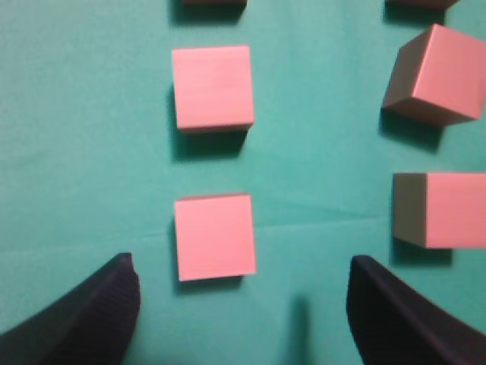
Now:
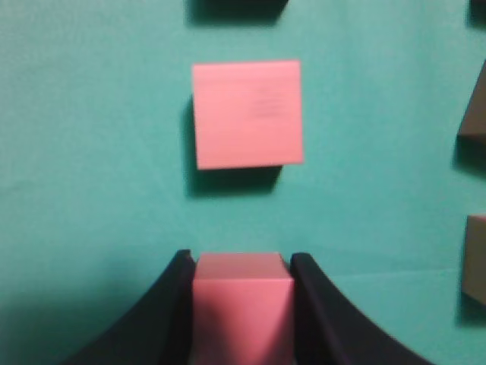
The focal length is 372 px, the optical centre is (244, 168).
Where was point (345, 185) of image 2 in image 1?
[295, 150]
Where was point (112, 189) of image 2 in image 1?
[110, 154]
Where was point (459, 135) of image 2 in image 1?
[382, 108]
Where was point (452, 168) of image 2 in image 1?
[379, 135]
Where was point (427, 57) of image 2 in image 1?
[356, 49]
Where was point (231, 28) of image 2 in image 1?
[204, 28]
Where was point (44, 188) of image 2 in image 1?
[56, 153]
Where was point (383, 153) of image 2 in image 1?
[324, 124]
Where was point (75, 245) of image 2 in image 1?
[81, 199]
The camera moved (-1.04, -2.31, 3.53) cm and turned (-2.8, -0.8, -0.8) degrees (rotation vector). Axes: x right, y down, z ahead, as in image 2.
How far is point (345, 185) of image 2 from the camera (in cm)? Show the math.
In image 1: (295, 150)
Lens distortion: small
Corrected for the turn = (295, 150) rotated by (2.8, 0.8, 0.8) degrees = (301, 132)
Shift in y = 132 - 185 = -53 px
Pixels from centre = 132 - 168 = -36 px
Depth = (focal length * move down - pixels from centre * move ahead) / shift = (372 * (-2.31) - (-36) * 3.53) / (-53) = (-859.32 - (-127.08)) / (-53) = -732.24 / (-53) = 13.8 cm
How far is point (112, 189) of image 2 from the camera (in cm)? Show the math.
In image 1: (110, 154)
Lens distortion: small
Corrected for the turn = (110, 154) rotated by (2.8, 0.8, 0.8) degrees = (116, 134)
Shift in y = 134 - 189 = -55 px
Pixels from centre = 134 - 168 = -34 px
Depth = (focal length * move down - pixels from centre * move ahead) / shift = (372 * (-2.31) - (-34) * 3.53) / (-55) = (-859.32 - (-120.02)) / (-55) = -739.3 / (-55) = 13.4 cm
